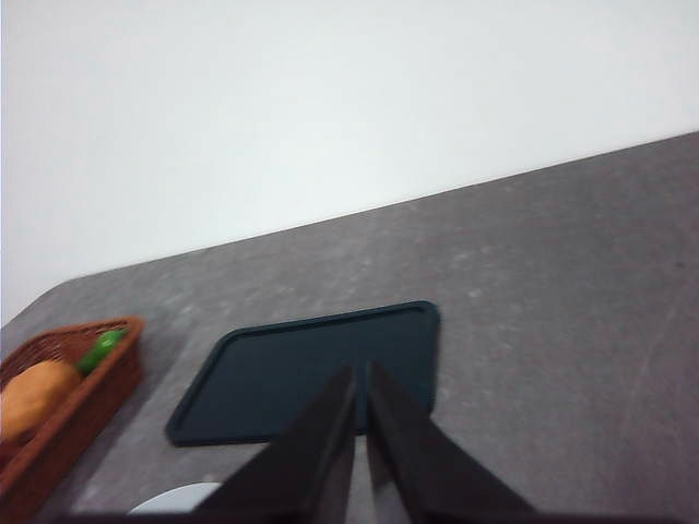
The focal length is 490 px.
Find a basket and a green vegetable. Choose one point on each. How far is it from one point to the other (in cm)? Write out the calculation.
Basket: pixel (35, 466), depth ≈ 44.5 cm
Green vegetable: pixel (105, 343), depth ≈ 56.3 cm
Gap in the image plane ≈ 9.2 cm
Depth gap = 56.3 − 44.5 = 11.8 cm
Straight-line distance = √(gap in the image plane² + depth gap²) = √(9.2² + 11.8²) = 15.0 cm
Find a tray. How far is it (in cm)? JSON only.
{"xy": [260, 373], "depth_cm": 51.6}
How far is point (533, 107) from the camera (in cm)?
67.6
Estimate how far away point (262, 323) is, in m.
0.605
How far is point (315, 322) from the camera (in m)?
0.559
